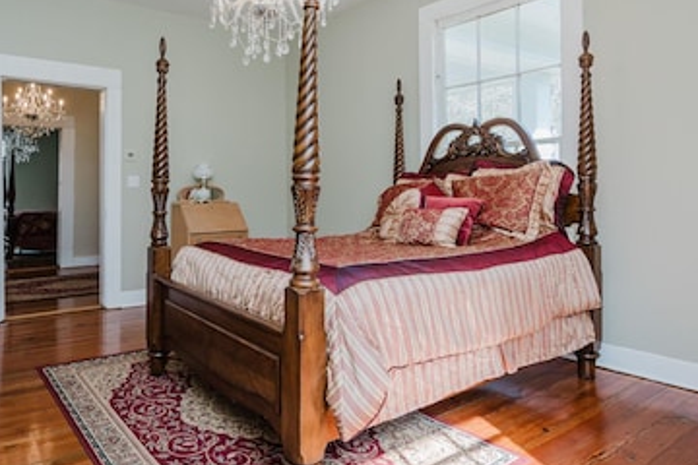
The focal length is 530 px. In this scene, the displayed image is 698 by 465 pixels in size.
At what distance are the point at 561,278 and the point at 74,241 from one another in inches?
249

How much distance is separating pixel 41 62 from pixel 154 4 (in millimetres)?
1149

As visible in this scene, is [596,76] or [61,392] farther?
[596,76]

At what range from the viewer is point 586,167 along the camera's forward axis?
3262mm

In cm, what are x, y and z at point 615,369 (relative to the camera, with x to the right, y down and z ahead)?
(151, 78, 342)

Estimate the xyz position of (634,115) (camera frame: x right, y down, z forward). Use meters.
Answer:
(1.59, -0.68, 3.28)

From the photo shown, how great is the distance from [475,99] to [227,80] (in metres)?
2.48

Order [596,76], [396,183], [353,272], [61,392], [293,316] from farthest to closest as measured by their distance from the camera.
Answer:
[396,183] > [596,76] > [61,392] > [353,272] > [293,316]

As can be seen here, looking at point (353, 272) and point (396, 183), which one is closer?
point (353, 272)

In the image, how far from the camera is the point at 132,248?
15.1 ft

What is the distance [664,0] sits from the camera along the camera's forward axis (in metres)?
3.13

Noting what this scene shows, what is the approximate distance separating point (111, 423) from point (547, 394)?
2181 millimetres

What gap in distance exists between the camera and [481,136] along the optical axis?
152 inches

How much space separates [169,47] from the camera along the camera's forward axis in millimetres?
4709

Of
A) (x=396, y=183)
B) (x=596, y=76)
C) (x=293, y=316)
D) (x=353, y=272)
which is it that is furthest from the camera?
(x=396, y=183)

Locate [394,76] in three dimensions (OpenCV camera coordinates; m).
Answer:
(0.35, -1.33, 4.53)

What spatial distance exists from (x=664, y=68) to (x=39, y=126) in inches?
277

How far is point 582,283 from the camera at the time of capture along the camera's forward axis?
3102 mm

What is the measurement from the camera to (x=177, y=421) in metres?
2.32

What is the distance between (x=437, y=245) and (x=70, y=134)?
19.9ft

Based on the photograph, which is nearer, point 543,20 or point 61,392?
point 61,392

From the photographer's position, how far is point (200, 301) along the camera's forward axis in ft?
7.72

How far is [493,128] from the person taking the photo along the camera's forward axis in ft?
12.8
